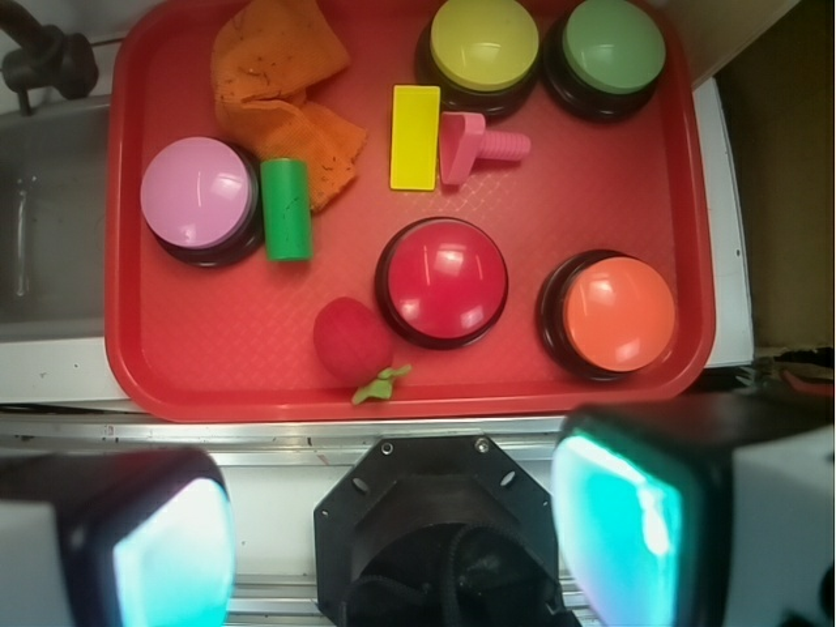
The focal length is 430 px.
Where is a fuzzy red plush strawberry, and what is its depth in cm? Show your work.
Position in the image: (350, 341)
Edge pixels: (324, 307), (391, 392)
Span in pixels = √((391 - 324)² + (392 - 307)²) = 108 px
Physical span ≈ 6.5 cm
Distance = focal length × physical span / span in pixels = 430 × 6.5 / 108 = 25.9 cm
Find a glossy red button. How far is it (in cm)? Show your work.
Position in the image: (443, 281)
Edge pixels: (375, 283), (507, 283)
Span in pixels = 507 - 375 = 132 px
Physical span ≈ 8.2 cm
Distance = focal length × physical span / span in pixels = 430 × 8.2 / 132 = 26.7 cm
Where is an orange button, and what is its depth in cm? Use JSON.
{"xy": [617, 312], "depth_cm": 26.2}
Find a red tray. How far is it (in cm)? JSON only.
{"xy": [132, 260], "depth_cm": 28.1}
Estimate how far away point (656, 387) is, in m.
0.29
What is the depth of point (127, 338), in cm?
27.5
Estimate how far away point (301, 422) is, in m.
0.27
